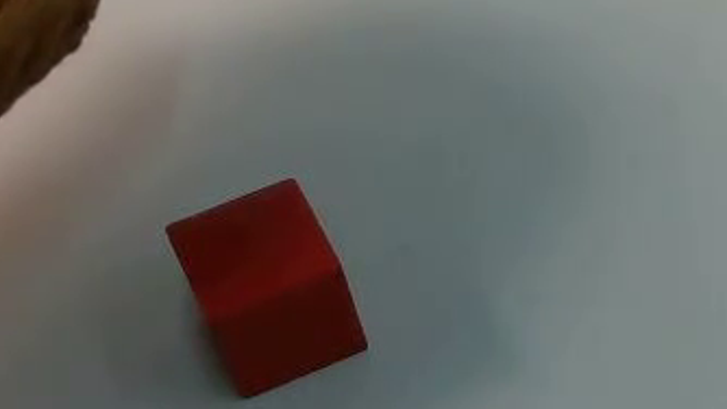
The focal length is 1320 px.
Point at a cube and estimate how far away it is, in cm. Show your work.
Pixel: (266, 286)
Opposite edges: (233, 199), (304, 374)
Span in the image = √((304 − 233)² + (374 − 199)²) = 189 px
True span ≈ 6.7 cm
Depth = focal length × true span ÷ span in the image = 1320 × 6.7 ÷ 189 = 46.8 cm
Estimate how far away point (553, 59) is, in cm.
57.4
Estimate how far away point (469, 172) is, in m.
0.540
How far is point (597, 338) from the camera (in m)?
0.484
